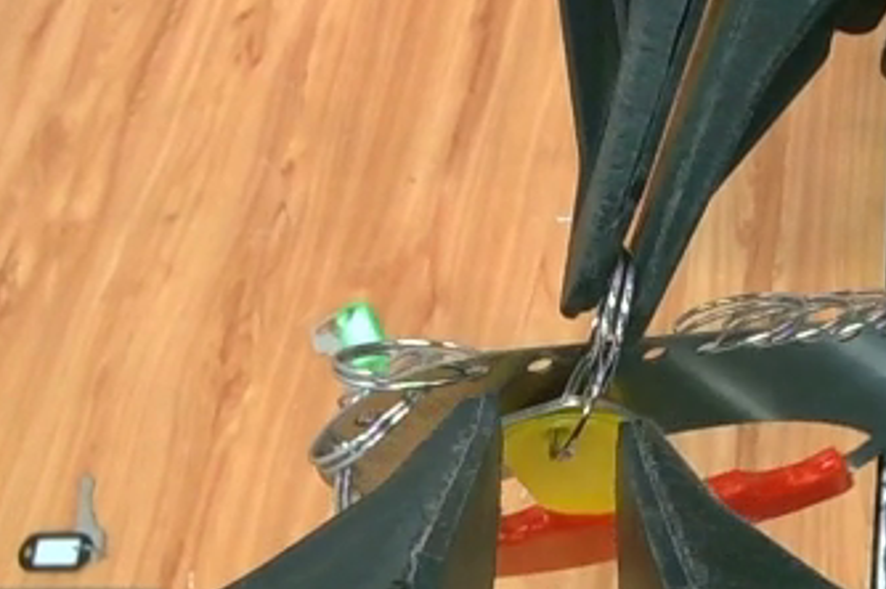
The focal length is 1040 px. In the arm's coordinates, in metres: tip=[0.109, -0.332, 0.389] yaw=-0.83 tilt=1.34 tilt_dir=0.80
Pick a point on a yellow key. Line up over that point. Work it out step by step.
Yellow key: pixel (571, 478)
Going straight down, the gripper lands at: (594, 488)
Gap right in the picture ≈ -0.004 m
Gap up in the picture ≈ 0.003 m
Picture right, in the arm's axes = (cos(yaw), sin(yaw)) = (cos(-0.83), sin(-0.83)) = (0.675, -0.738)
Picture up, in the arm's axes = (-sin(yaw), cos(yaw)) = (0.738, 0.675)
Move = gap right × picture right + gap up × picture up = -0.004 × (0.675, -0.738) + 0.003 × (0.738, 0.675) = (0.000, 0.005) m
New position = tip + move = (0.109, -0.332) + (0.000, 0.005) = (0.109, -0.327) m
Length of the move = √(0.000² + 0.005²) = 0.005 m
Lined up already (within 0.02 m)? 0.005 < 0.02, so yes
